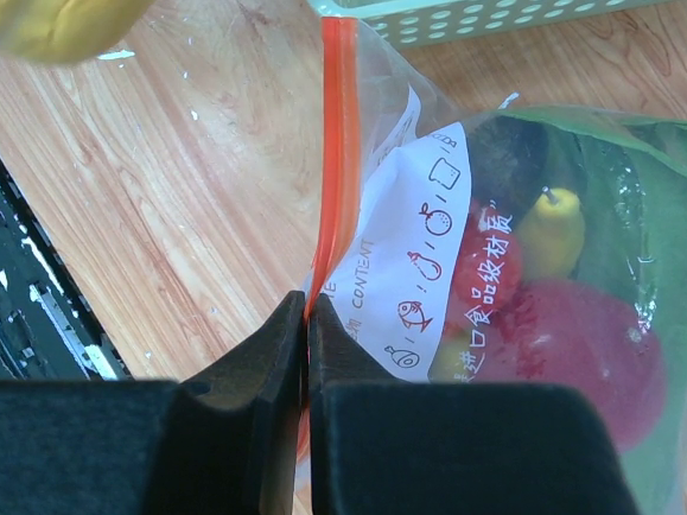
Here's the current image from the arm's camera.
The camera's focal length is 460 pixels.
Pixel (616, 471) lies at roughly 32 mm from the camera.
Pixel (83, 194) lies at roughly 306 mm from the camera.
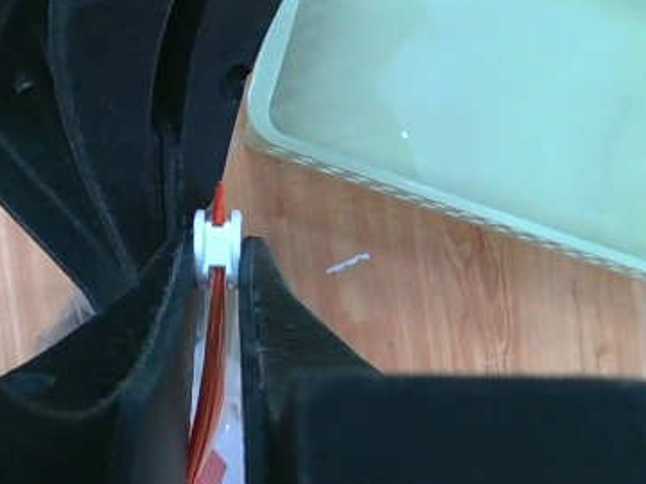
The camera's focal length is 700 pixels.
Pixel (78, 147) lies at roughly 124 mm from the camera.
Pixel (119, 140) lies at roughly 127 mm from the camera.
